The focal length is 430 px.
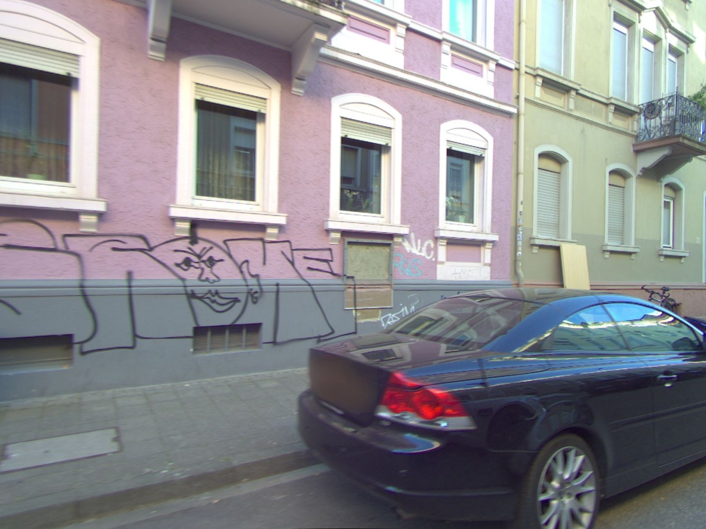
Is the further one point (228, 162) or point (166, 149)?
point (228, 162)

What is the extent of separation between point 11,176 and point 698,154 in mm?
16266

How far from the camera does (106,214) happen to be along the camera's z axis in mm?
4821

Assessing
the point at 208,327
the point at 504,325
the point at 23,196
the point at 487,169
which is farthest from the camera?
the point at 487,169

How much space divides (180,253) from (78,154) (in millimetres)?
1453

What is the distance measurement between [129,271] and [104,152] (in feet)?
4.25

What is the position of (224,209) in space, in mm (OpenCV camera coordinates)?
(-1593, -657, 5375)

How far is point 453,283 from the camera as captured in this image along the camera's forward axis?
7.56 metres

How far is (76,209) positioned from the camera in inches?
180

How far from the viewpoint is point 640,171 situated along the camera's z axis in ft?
36.2

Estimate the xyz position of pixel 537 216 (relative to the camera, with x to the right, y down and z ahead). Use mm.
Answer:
(3861, -962, 9158)

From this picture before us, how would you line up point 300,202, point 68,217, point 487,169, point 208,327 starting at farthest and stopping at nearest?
point 487,169, point 300,202, point 208,327, point 68,217

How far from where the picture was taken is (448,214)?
8852 mm

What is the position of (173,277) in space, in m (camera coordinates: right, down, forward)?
(-2.15, 0.15, 5.19)

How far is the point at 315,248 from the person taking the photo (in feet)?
20.4

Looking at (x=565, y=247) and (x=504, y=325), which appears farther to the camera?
(x=565, y=247)

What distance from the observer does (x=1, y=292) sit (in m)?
4.27

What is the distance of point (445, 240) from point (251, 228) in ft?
11.4

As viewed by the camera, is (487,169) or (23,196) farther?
(487,169)

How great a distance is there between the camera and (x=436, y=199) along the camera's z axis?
24.4 feet

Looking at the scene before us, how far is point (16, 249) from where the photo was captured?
14.4ft

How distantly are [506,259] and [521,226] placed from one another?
0.76 m

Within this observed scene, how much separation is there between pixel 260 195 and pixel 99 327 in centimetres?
246
